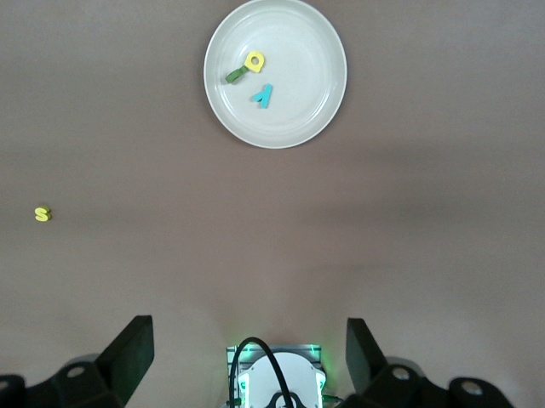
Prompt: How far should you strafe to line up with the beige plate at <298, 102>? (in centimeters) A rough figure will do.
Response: right: 5

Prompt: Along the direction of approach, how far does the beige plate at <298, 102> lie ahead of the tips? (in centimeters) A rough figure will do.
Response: 35

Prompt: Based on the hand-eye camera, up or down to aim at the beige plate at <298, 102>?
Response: up

